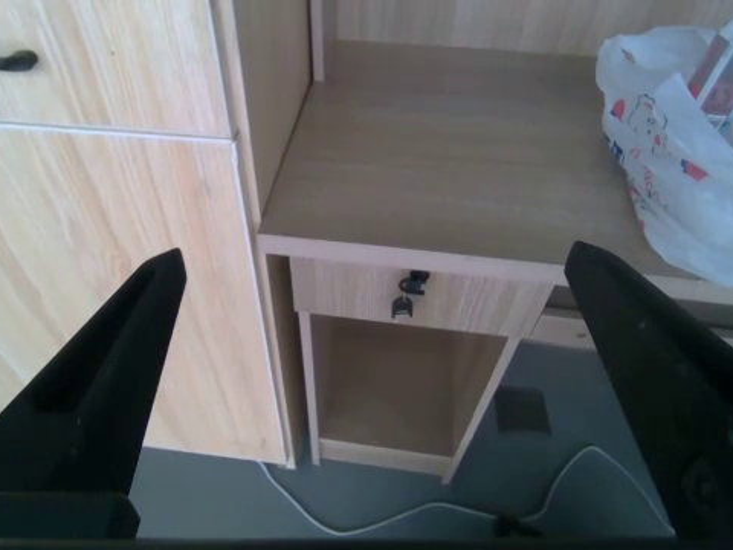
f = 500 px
the point at <214, 225> camera distance = 19.9 inches.
d_depth(the point at <490, 71>, the point at <306, 32>) = 4.3 inches.
measured distance the point at <490, 71> to the point at <330, 431> = 27.7 inches.
the point at <330, 431> camera range = 38.6 inches.
the point at <0, 356> camera distance = 29.8 inches.
camera-to-point at <206, 417> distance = 33.0 inches.
depth of the point at <648, 312> = 4.1 inches.
